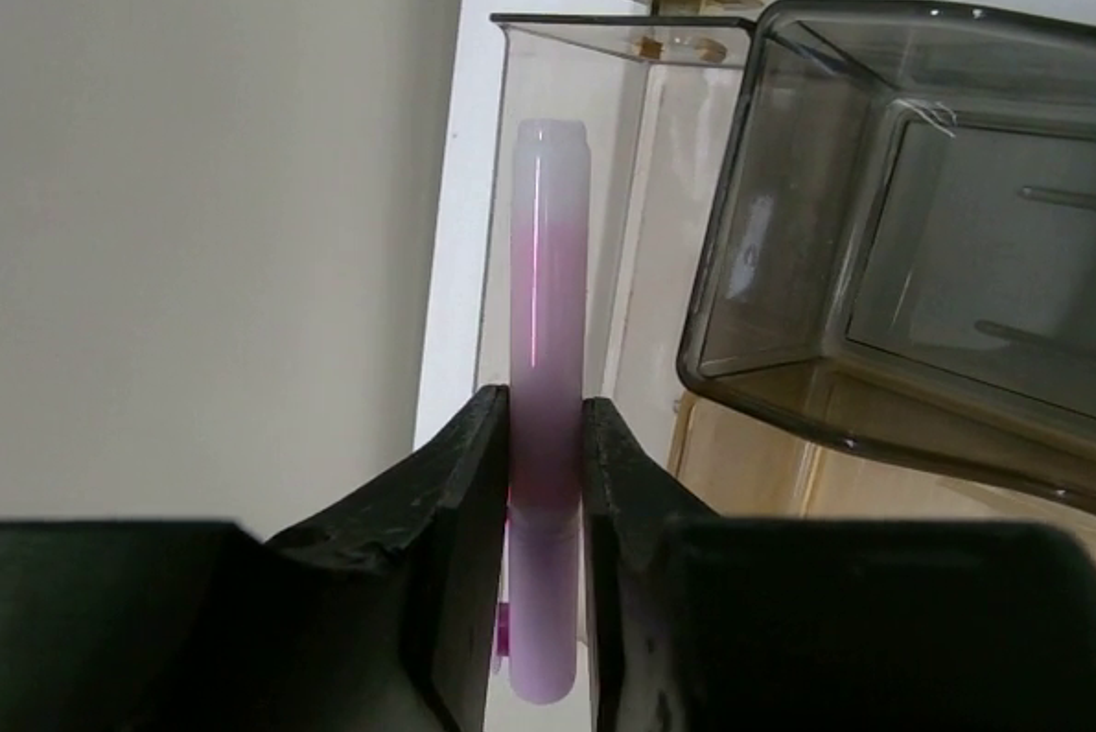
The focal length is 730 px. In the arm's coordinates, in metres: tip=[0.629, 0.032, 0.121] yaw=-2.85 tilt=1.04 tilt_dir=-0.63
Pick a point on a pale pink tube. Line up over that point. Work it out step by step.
Pale pink tube: at (551, 157)
Where the gripper would land: (782, 360)
Gap right in the image ≈ 0.015 m, after correcting for the viewing angle (in raw pixels, the point is left of the landing spot)
Gap up in the image ≈ 0.050 m
Image right, in the arm's axes = (cos(yaw), sin(yaw)) = (cos(-2.85), sin(-2.85)) = (-0.958, -0.287)
Image up, in the arm's axes = (-sin(yaw), cos(yaw)) = (0.287, -0.958)
Move = gap right × image right + gap up × image up = 0.015 × (-0.958, -0.287) + 0.050 × (0.287, -0.958) = (0.000, -0.052) m
Goal = tip + move = (0.629, 0.032) + (0.000, -0.052) = (0.629, -0.020) m
Length of the move = √(0.000² + (-0.052)²) = 0.052 m
Already lined up (within 0.02 m)? 0.052 ≥ 0.02, so no
